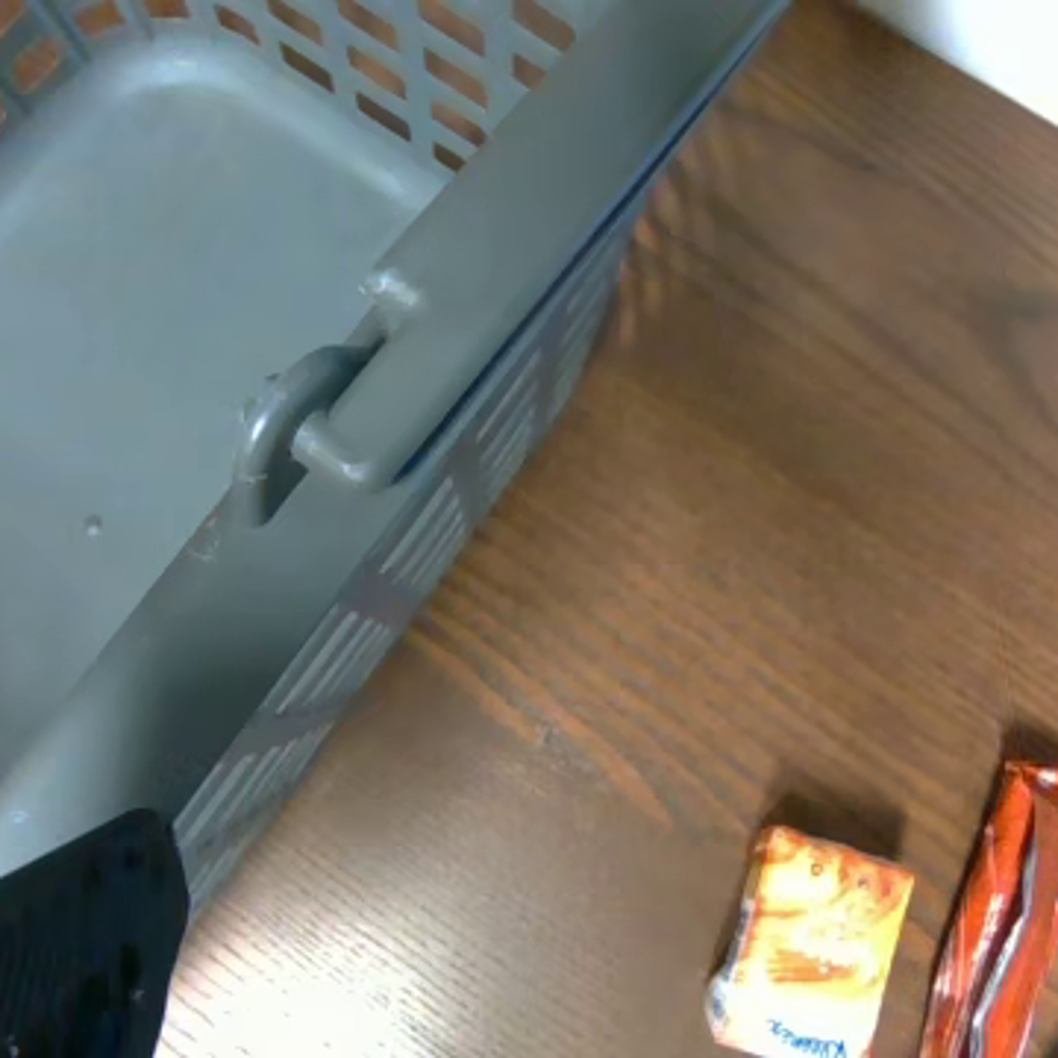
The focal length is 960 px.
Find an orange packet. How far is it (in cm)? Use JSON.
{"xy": [792, 1003], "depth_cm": 32.0}
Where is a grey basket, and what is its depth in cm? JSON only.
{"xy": [133, 351], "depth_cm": 33.4}
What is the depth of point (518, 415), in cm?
27.5
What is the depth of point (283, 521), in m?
0.15
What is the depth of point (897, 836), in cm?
36.4
